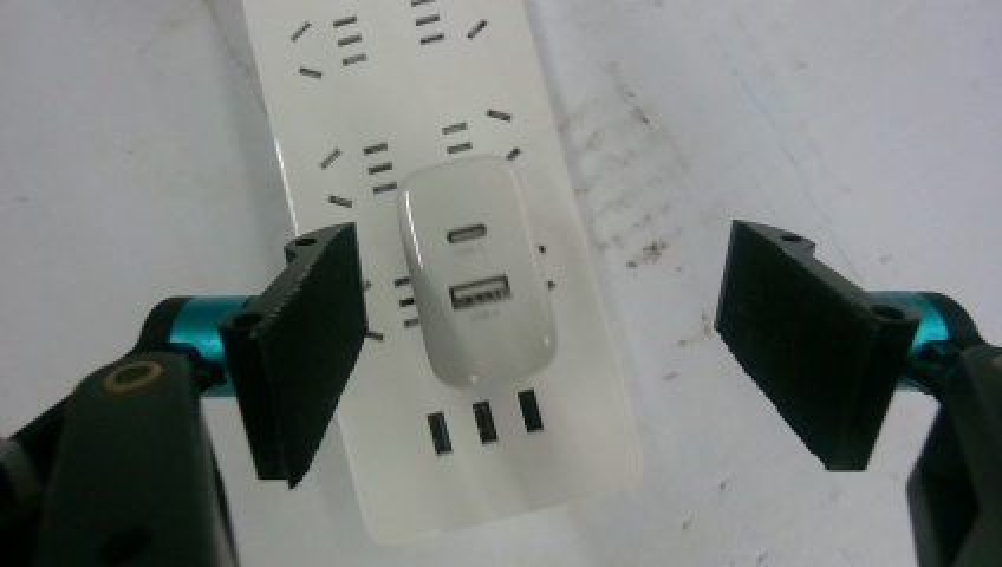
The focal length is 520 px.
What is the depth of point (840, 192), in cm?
18.5
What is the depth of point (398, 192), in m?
0.158
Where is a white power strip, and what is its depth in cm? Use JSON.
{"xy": [358, 107], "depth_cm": 16.0}
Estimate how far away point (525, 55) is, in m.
0.159
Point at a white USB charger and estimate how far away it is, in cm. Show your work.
Location: (473, 270)
Edge pixels: (451, 160), (500, 380)
Apparent size = √((500 - 451)² + (380 - 160)²) = 225 px
Actual size ≈ 6.8 cm
Distance from the camera = focal length × actual size / apparent size = 520 × 6.8 / 225 = 15.7 cm
